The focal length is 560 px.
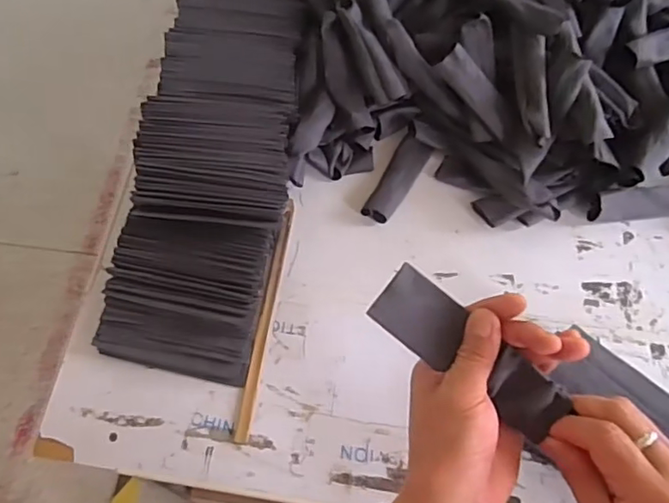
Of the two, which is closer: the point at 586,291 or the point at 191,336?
the point at 191,336

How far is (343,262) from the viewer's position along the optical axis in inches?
24.57

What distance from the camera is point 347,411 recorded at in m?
0.55

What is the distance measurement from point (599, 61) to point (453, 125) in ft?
0.62

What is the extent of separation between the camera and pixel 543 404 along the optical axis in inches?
14.34

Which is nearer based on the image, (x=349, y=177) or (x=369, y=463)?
(x=369, y=463)

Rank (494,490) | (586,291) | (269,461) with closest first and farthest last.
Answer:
(494,490)
(269,461)
(586,291)

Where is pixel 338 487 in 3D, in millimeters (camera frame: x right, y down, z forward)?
(2, 214, 516)

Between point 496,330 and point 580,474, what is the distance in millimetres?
92

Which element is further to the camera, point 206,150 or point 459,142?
point 459,142

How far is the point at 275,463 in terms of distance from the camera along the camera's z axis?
519 mm

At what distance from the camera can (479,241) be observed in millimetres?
645

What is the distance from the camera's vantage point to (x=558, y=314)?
616 millimetres

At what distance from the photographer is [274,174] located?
1.818 feet

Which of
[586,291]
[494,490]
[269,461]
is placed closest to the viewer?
[494,490]

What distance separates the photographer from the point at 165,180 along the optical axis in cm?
55.1

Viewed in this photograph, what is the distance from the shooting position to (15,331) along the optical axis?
1403 mm

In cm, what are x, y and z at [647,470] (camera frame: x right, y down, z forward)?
(16.2, 11.5, 32.1)

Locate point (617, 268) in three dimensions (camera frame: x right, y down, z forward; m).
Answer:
(0.301, 0.018, 0.648)

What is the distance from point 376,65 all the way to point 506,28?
0.512 feet

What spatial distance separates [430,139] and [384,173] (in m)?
0.08

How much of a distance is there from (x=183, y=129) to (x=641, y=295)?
1.684ft

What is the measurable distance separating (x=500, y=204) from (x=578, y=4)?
0.808 feet
